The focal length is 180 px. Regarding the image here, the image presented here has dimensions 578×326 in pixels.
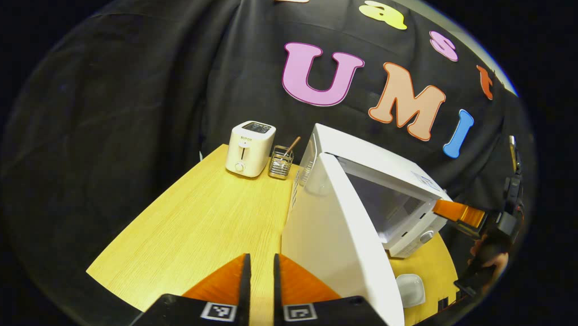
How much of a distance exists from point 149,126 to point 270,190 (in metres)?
0.435

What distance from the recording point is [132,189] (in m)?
0.377

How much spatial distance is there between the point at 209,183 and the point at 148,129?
265 millimetres

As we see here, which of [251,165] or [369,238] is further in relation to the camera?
[251,165]

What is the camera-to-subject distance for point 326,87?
25.96 inches

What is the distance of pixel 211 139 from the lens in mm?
773

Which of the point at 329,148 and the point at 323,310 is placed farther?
the point at 329,148

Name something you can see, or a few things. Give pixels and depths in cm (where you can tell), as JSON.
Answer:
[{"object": "white toaster", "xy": [249, 147], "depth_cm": 53.0}, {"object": "wire holder", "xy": [281, 162]}, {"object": "small white dish", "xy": [410, 289]}, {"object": "microwave", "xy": [384, 166], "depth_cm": 33.9}, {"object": "open door", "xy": [339, 237]}]

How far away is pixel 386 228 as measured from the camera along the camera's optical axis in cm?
43.1

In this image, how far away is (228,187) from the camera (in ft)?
1.633

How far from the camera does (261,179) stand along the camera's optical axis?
1.940 feet

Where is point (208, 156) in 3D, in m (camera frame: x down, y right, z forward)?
(-0.031, -0.297, 0.620)

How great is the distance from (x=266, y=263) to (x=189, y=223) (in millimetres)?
194

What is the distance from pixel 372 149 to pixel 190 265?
1.686 feet

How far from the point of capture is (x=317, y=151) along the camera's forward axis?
1.147 feet

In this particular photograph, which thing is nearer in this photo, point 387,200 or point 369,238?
point 369,238

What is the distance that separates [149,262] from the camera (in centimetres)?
20.2

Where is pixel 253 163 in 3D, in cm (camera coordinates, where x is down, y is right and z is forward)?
(-0.1, -10.9, 55.7)
